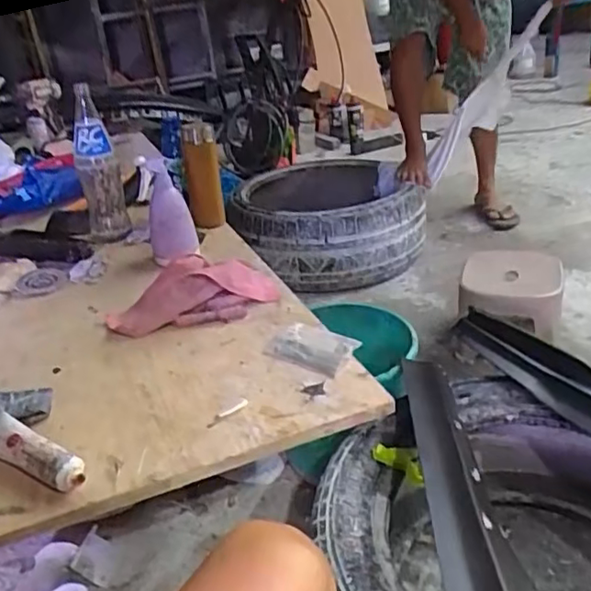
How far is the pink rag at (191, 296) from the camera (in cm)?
92.2
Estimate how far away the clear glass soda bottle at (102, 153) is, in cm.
118.7
